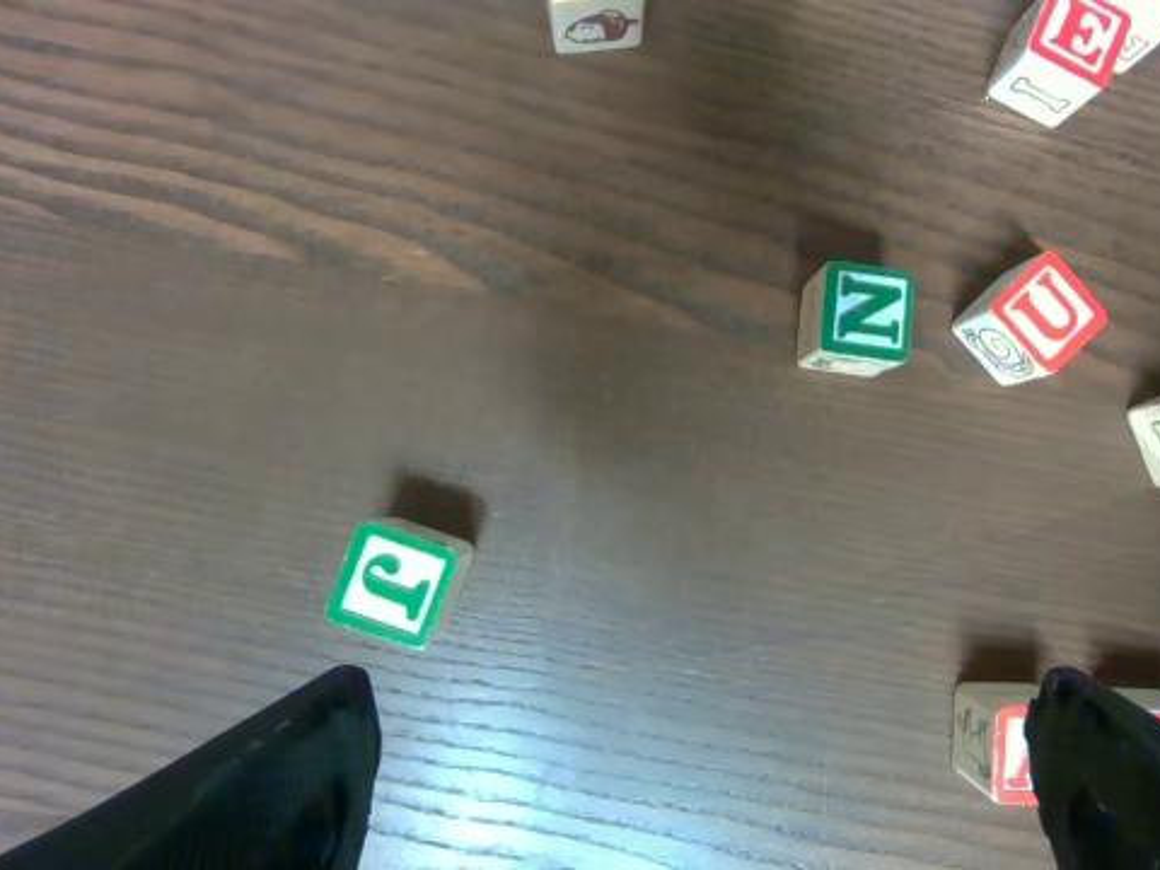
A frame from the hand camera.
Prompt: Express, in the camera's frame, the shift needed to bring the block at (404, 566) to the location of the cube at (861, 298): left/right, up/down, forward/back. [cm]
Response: Right 13.4 cm / up 8.0 cm / forward 2.1 cm

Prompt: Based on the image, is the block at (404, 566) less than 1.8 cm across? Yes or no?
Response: No

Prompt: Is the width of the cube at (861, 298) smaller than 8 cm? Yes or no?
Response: Yes

